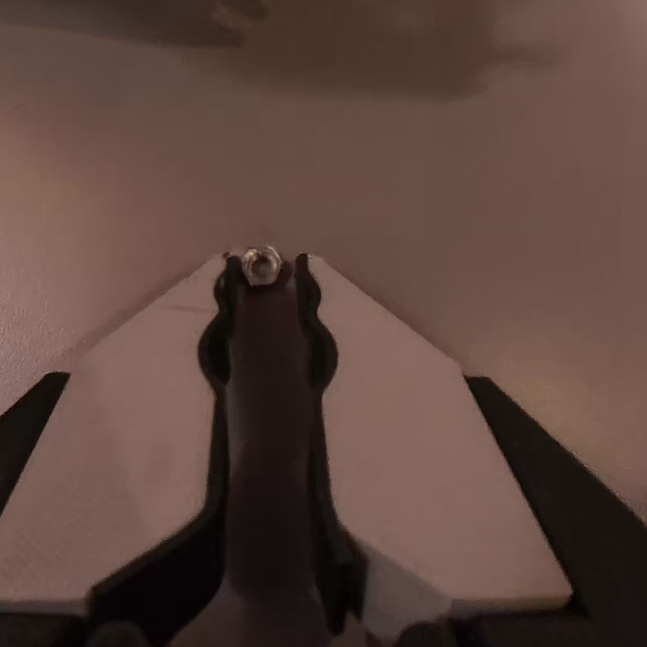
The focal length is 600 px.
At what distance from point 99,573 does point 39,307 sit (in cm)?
10.1

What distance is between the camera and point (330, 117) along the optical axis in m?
0.163

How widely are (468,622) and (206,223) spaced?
0.117 m

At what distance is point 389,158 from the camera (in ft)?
0.535

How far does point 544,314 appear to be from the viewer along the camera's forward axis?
0.527 feet

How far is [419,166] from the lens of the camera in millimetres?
164

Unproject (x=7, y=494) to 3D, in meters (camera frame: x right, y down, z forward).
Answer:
(-0.040, 0.021, 0.072)

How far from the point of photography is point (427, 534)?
72mm

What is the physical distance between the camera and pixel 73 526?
69 millimetres

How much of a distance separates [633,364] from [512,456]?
0.094 metres

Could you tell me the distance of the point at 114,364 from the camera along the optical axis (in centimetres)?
9.5

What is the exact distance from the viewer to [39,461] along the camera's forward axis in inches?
3.01

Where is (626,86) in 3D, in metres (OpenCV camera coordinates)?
(0.082, -0.066, 0.173)

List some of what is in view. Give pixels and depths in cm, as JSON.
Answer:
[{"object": "small silver nut", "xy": [259, 268], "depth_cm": 15.4}]
